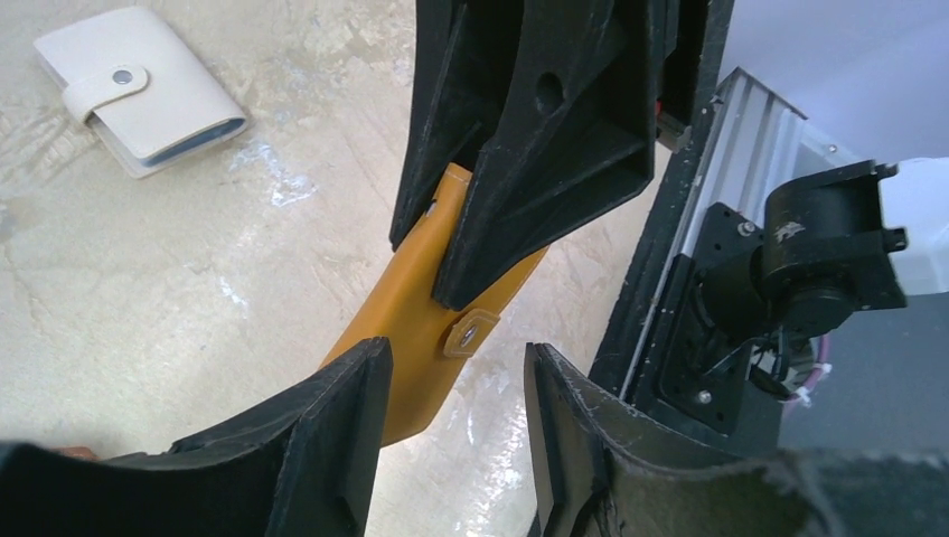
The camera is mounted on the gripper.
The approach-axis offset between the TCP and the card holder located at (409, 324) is 0.011 m.
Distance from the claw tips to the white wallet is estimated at 0.285 m.
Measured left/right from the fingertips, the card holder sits 0.016 m to the left.
